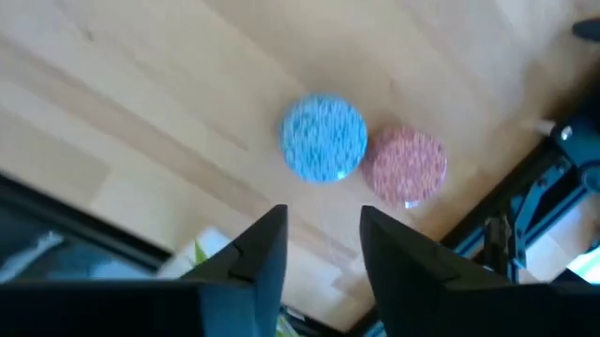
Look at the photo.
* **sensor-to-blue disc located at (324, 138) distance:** 0.21m
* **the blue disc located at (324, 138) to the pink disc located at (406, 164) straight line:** 0.07m
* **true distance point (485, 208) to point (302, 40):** 0.24m
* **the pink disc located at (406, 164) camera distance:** 0.23m
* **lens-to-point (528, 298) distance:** 0.04m
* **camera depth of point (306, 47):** 0.22m
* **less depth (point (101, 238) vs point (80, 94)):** Point (80, 94)
